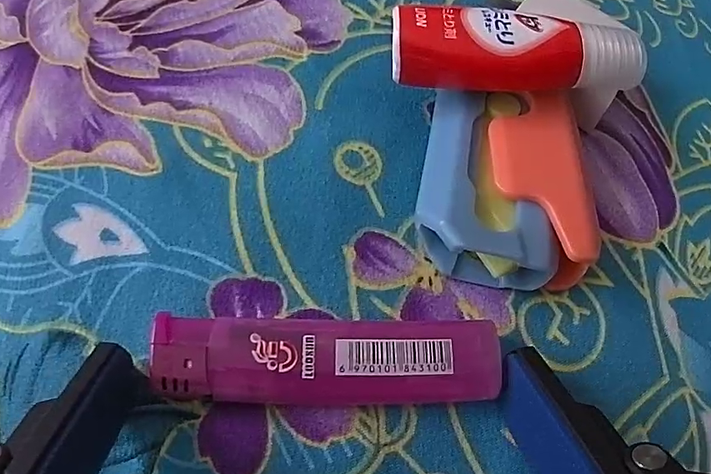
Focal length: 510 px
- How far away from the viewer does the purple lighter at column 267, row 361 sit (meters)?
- Estimated at 0.107 meters.
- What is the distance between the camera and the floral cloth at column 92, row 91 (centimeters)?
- Somewhere near 16.0 centimeters.
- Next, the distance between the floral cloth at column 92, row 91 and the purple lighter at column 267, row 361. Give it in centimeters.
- I get 11.1 centimeters.
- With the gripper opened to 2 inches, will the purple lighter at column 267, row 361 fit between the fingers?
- Yes.
